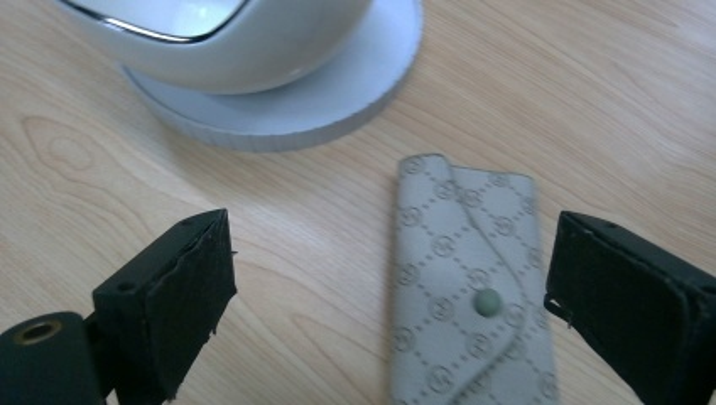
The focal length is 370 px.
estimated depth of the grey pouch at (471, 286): 141 mm
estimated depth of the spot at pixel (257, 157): 183 mm
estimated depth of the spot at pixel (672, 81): 221 mm
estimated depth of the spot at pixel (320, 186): 179 mm
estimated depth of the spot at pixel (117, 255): 160 mm
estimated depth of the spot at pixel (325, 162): 184 mm
